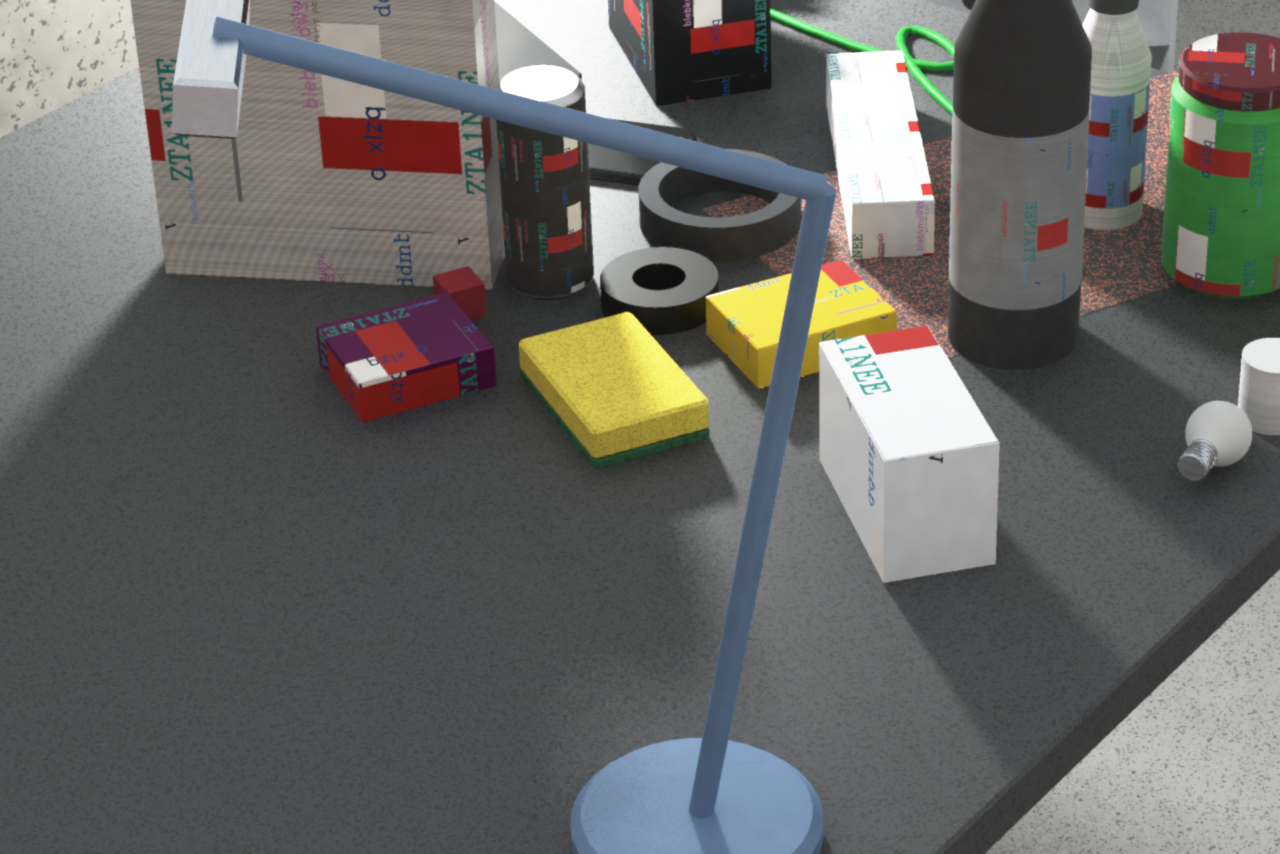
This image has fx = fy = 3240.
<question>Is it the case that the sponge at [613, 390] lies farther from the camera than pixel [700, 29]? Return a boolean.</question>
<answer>False</answer>
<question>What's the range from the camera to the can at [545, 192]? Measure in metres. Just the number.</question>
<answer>1.9</answer>
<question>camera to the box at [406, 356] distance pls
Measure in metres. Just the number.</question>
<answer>1.8</answer>
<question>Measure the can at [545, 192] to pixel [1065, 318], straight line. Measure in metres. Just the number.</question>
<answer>0.3</answer>
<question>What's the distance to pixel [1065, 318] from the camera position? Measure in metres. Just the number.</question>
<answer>1.9</answer>
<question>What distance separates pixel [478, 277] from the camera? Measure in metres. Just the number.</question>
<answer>1.9</answer>
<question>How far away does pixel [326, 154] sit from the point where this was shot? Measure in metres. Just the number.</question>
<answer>1.9</answer>
